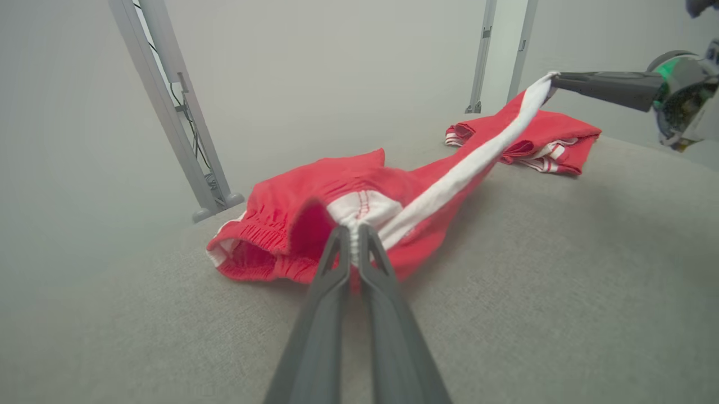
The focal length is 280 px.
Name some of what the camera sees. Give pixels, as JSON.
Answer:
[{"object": "garment", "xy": [337, 197]}]

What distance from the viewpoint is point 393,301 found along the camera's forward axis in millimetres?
70

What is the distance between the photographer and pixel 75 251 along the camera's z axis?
18.69 inches

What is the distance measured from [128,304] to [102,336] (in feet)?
0.11

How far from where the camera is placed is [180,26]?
456 millimetres

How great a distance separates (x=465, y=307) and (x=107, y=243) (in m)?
0.63

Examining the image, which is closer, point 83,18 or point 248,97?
point 83,18

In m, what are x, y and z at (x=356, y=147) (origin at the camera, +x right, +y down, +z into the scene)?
(-0.005, -0.200, 0.829)

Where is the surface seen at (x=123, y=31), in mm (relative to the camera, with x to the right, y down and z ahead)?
(-366, -285, 407)

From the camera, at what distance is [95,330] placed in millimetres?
215

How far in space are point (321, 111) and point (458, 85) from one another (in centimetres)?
59.4

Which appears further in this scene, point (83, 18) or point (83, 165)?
point (83, 165)

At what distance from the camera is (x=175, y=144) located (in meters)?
0.52

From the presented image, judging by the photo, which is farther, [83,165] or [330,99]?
[330,99]

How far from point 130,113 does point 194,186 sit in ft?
0.56

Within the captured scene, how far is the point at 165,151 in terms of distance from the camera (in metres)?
0.52

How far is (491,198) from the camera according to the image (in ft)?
1.03

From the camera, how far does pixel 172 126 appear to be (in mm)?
508
